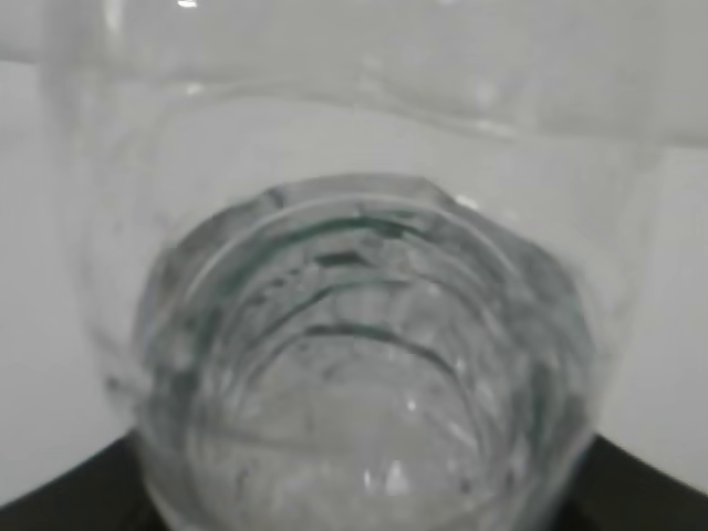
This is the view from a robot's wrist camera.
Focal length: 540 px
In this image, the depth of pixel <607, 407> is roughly 19 centimetres.
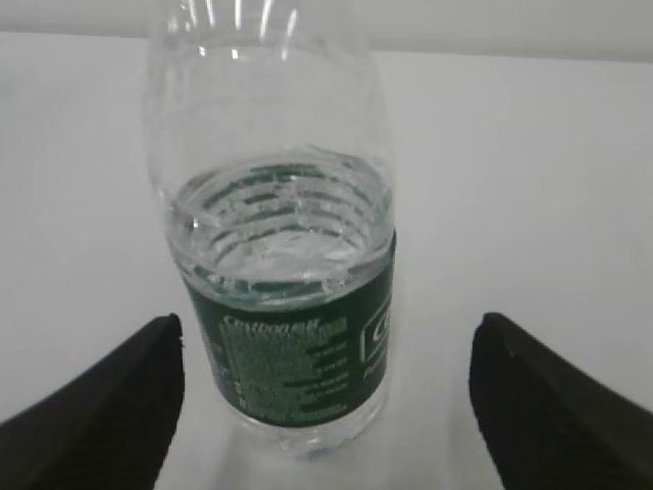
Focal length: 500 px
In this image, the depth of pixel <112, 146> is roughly 33 centimetres.
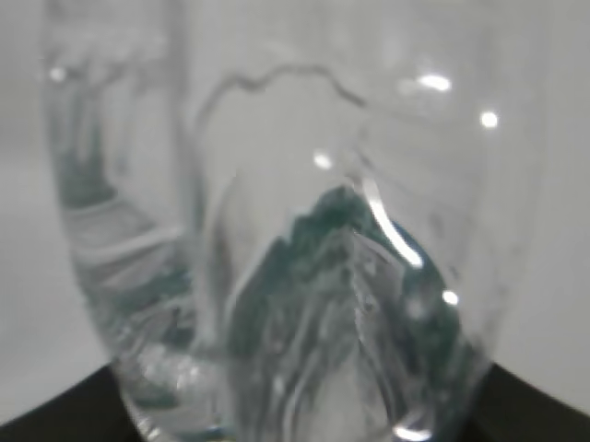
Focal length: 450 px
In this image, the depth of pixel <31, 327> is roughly 22 centimetres.
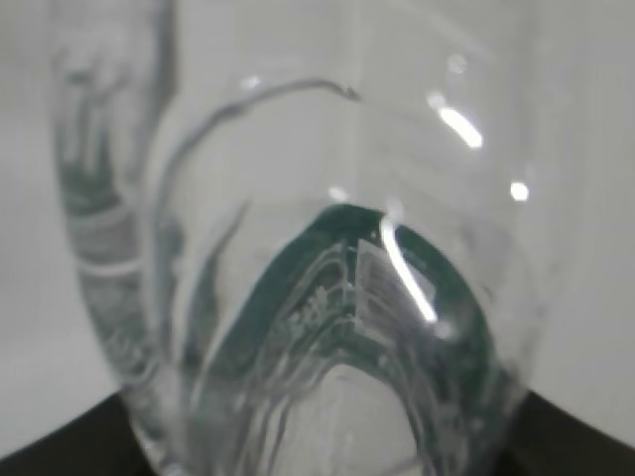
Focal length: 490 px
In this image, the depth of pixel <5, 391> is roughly 23 centimetres.
